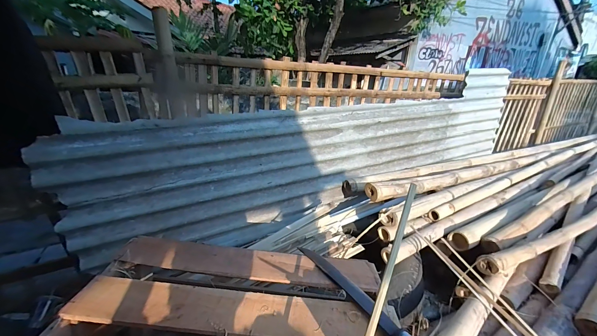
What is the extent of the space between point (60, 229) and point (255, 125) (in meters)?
0.698

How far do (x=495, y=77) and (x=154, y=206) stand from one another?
1.956 meters

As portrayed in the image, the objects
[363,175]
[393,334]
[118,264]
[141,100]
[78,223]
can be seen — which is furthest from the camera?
[363,175]

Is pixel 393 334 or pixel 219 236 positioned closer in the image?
pixel 393 334

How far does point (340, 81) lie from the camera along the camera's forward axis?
1330 mm

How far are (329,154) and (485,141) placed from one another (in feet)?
4.150

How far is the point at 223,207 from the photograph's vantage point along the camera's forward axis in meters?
1.019

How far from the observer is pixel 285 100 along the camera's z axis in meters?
1.248

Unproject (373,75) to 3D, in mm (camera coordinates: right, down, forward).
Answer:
(422, -516, 1408)

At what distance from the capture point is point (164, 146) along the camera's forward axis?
2.913ft

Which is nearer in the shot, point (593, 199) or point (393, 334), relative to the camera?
point (393, 334)

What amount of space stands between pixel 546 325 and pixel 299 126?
972 mm

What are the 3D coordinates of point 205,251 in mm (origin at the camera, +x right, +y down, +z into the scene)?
(-212, 189, 571)

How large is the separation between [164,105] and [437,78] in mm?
1593

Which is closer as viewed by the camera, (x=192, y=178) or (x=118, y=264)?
(x=118, y=264)

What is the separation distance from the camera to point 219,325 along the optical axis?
16.28 inches

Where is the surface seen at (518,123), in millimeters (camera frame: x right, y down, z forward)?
(1936, -390, 2213)

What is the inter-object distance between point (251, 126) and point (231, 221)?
0.395 m

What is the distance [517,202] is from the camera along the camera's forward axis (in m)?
1.129

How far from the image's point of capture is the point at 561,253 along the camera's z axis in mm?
860

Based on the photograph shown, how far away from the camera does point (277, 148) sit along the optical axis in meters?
1.064

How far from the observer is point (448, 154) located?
160.2 cm

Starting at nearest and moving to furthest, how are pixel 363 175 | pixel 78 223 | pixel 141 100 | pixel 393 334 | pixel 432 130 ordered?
pixel 393 334
pixel 78 223
pixel 141 100
pixel 363 175
pixel 432 130
